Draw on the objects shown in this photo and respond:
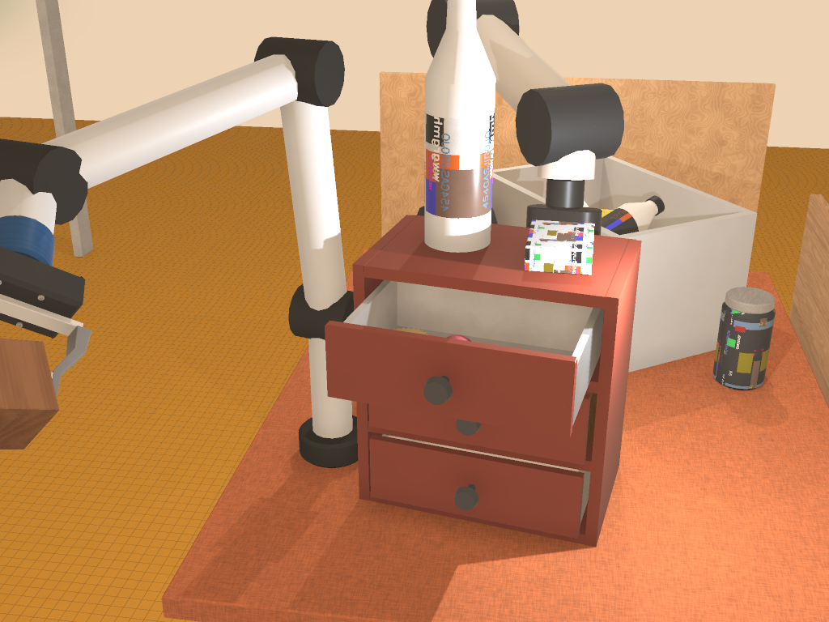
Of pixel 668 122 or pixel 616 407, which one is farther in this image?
pixel 668 122

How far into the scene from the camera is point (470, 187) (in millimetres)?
1073

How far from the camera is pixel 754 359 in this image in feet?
4.636

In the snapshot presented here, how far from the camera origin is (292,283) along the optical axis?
3.961 meters

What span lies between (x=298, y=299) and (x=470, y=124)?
1.014ft

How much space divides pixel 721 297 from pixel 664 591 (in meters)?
0.614

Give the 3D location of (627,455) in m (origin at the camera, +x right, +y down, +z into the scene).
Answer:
(0.276, 0.188, 1.281)

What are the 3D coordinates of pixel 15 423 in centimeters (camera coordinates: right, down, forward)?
(-28.6, 8.1, 70.8)

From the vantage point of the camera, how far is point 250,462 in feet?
4.160

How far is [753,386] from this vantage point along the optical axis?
56.39 inches

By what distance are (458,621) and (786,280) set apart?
11.006 feet

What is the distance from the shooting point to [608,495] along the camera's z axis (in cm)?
116.9

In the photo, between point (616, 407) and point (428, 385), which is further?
point (616, 407)

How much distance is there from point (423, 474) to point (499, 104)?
1123 millimetres

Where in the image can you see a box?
(559, 247)

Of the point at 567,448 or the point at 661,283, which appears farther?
the point at 661,283

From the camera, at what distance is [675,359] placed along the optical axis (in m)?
1.529

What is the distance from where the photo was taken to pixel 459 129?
1046mm
